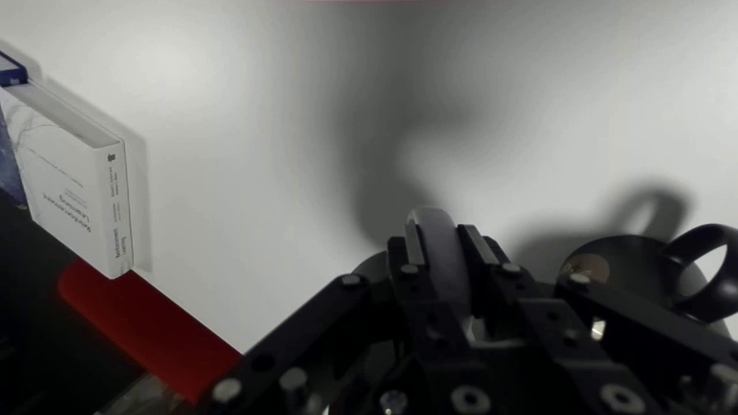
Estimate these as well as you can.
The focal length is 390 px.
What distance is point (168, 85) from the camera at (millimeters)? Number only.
410
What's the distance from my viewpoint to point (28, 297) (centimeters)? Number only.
321.1
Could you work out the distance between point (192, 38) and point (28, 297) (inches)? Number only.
154.6
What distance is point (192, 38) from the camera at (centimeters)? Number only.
36.9
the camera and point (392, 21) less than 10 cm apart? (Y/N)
N
